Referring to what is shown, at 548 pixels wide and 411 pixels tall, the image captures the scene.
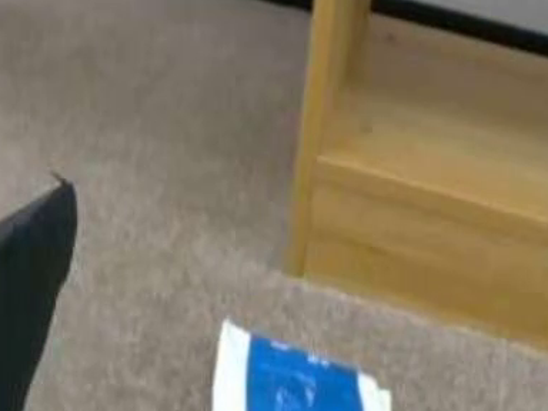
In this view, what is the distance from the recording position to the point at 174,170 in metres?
0.802

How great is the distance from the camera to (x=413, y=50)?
2.759ft

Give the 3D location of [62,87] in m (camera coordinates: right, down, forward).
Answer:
(-0.273, -0.114, 0.912)

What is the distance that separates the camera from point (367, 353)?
24.19 inches

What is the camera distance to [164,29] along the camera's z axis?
3.607 feet

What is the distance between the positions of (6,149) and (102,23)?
344 millimetres

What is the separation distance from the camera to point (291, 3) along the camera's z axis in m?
1.261

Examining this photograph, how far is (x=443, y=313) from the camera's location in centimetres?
63.6

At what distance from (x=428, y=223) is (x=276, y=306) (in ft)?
0.499

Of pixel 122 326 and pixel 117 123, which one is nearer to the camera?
pixel 122 326

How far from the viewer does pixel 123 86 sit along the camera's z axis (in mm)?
937

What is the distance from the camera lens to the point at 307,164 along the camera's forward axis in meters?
0.622

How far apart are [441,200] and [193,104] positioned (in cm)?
41.7

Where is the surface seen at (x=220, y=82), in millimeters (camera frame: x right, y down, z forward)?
(-74, -131, 985)

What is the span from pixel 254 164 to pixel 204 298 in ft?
0.711

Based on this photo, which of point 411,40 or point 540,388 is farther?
point 411,40

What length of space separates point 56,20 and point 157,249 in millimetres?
499

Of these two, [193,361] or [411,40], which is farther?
[411,40]

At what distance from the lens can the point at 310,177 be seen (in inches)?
24.62

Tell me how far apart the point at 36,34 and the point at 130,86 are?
18.5cm

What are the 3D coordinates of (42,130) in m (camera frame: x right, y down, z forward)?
(-0.270, -0.066, 0.825)
